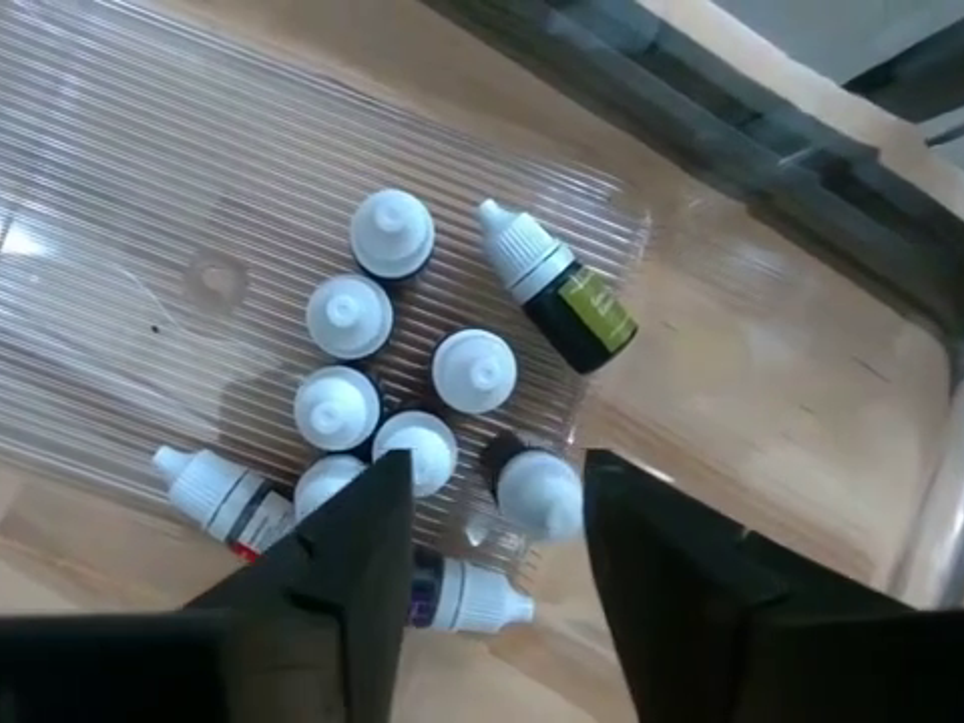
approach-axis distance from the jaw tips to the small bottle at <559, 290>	2 in.
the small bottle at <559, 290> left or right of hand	Right.
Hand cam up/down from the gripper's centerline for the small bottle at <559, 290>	Up.
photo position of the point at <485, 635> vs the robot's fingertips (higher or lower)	Lower.
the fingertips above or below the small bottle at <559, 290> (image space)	Below.
